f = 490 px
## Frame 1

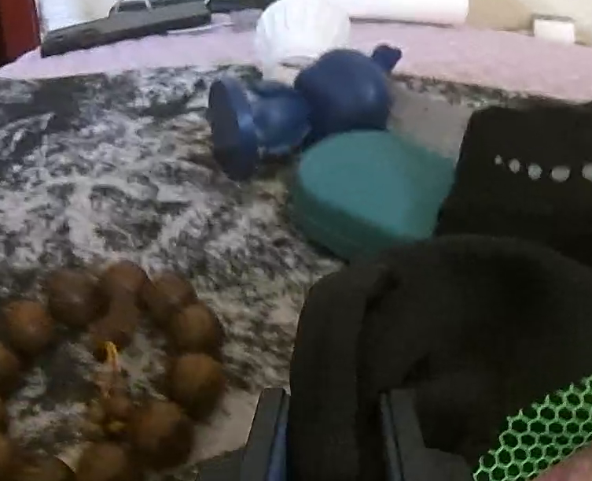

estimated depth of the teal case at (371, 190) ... 20 cm
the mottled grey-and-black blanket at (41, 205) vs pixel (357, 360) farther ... The mottled grey-and-black blanket at (41, 205)
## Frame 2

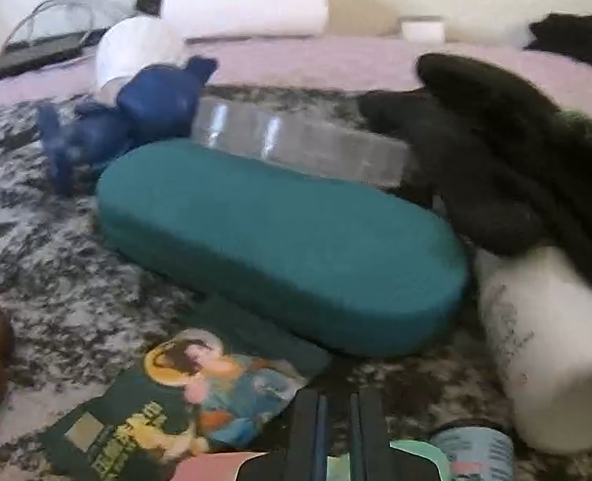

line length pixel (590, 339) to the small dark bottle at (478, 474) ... 5 cm
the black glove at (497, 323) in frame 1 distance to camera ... 11 cm
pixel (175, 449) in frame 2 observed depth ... 14 cm
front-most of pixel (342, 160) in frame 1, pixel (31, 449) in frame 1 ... Pixel (31, 449) in frame 1
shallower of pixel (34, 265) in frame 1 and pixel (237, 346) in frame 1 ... Pixel (237, 346) in frame 1
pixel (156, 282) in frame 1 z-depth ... 18 cm
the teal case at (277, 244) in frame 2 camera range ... 18 cm
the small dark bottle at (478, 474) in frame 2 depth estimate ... 11 cm
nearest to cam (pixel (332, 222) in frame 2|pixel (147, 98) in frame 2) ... Pixel (332, 222) in frame 2
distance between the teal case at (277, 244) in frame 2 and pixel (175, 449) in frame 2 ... 8 cm
